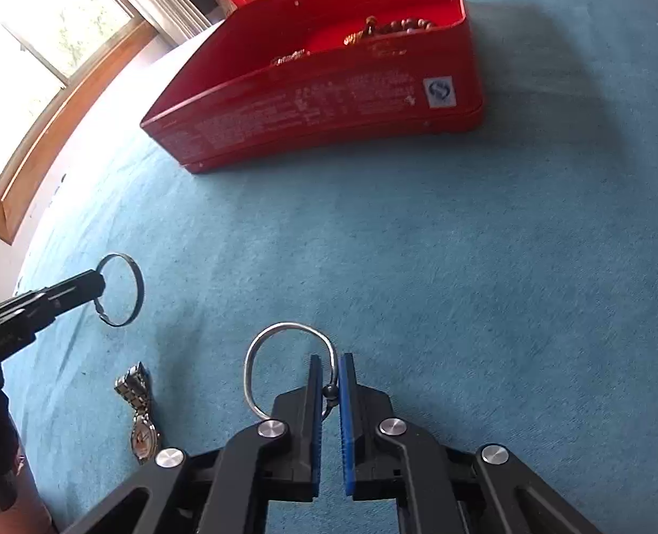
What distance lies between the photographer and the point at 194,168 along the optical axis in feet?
0.856

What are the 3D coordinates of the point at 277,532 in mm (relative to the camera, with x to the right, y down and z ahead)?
(-25, 126, 119)

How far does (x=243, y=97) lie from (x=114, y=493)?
20.3 centimetres

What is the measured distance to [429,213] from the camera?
15.7 cm

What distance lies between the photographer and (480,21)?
21.3cm

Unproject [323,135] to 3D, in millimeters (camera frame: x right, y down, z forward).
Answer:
(-3, -84, 201)

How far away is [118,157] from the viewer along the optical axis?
1.347ft

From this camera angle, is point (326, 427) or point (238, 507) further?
point (326, 427)

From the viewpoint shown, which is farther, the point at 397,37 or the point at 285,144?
the point at 285,144

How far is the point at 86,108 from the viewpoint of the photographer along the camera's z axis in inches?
45.36

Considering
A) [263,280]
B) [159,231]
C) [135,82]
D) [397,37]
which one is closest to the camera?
[397,37]

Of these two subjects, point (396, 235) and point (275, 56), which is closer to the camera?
point (396, 235)

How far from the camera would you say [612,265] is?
4.22 inches

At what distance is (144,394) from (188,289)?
0.258 ft

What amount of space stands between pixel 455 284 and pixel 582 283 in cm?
6.0

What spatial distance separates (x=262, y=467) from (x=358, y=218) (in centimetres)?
13.3

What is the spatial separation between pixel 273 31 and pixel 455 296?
1.249 feet

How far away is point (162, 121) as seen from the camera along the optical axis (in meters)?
0.209

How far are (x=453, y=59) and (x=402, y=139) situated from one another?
6.3cm

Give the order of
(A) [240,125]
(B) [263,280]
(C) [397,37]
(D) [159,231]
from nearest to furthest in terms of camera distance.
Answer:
(C) [397,37]
(B) [263,280]
(A) [240,125]
(D) [159,231]

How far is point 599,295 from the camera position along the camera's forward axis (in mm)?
106

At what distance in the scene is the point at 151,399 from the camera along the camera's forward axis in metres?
0.183

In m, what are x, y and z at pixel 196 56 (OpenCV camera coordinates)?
(-0.132, -0.212, 0.262)
